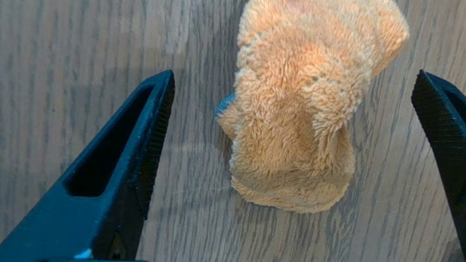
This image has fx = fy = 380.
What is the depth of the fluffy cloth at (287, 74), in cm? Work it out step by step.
True span ≈ 6.1 cm
Opposite edges: (237, 54), (359, 103)
Span in pixels = √((359 - 237)² + (103 - 54)²) = 131 px
Distance from the camera = focal length × true span / span in pixels = 380 × 6.1 / 131 = 17.7 cm
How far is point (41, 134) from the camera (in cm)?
21.8
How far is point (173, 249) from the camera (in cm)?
25.1
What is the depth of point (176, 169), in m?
0.24
